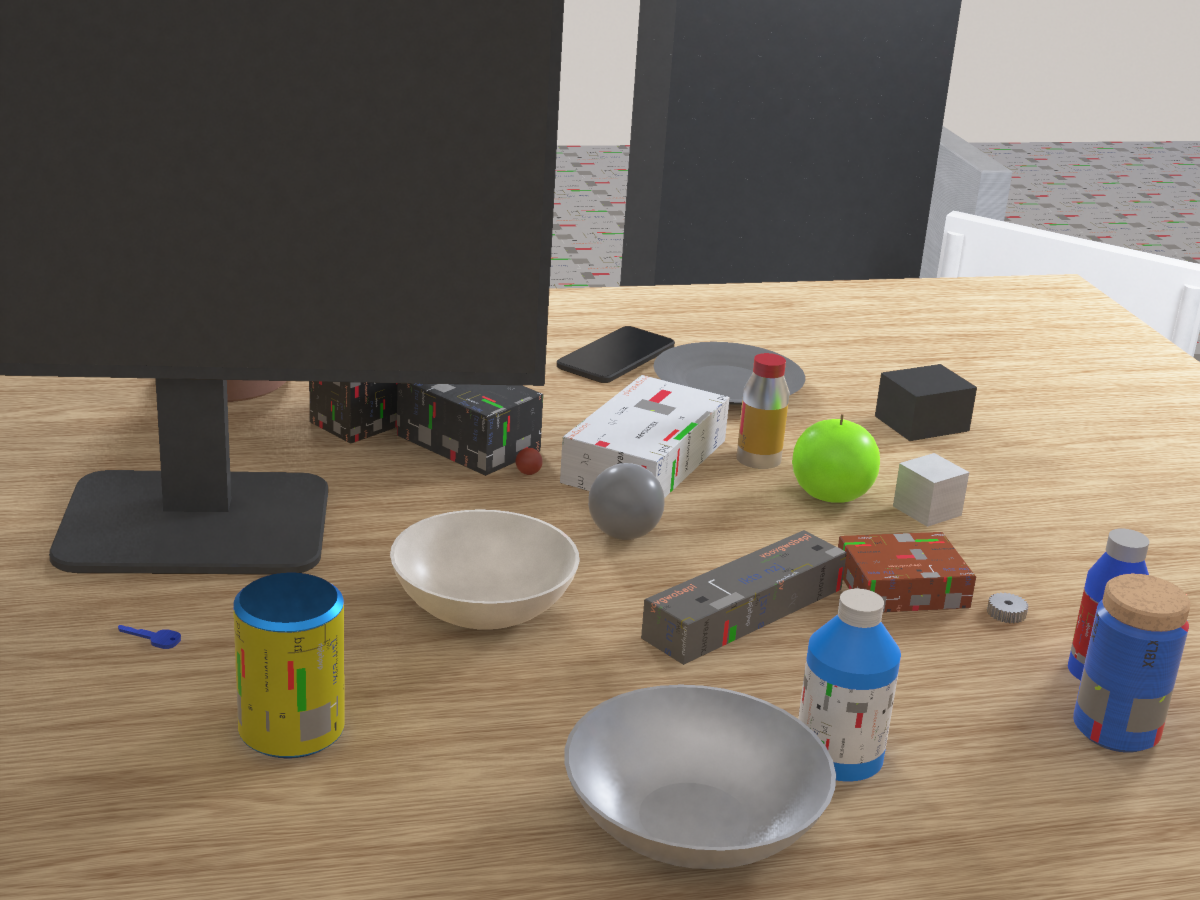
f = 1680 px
The cube seen at x=930, y=489 lies at roughly 1.52m from the camera.
The bowl seen at x=699, y=774 lies at roughly 1.17m from the camera.
The surface at x=261, y=389 lies at roughly 1.69m from the camera.
The box seen at x=471, y=422 lies at roughly 1.56m from the camera.
